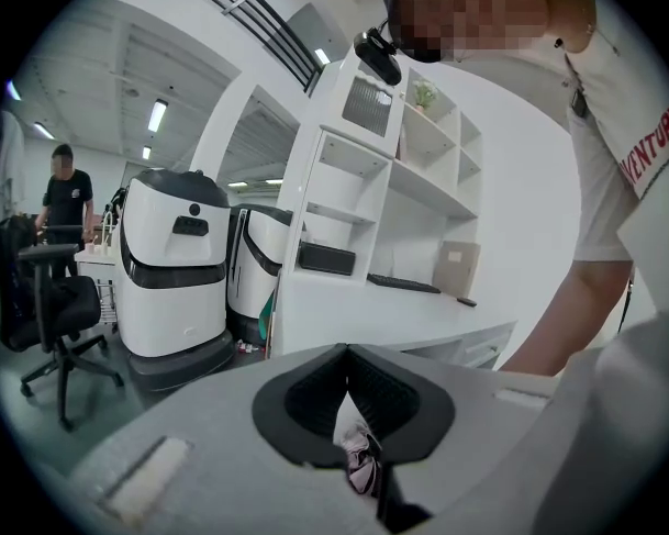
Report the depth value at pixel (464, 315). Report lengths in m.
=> 0.456 m
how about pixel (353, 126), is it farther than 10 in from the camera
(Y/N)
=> Y
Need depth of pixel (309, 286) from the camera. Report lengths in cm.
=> 44.5 cm
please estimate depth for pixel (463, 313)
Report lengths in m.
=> 0.490 m
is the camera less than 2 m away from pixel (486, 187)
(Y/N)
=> Y
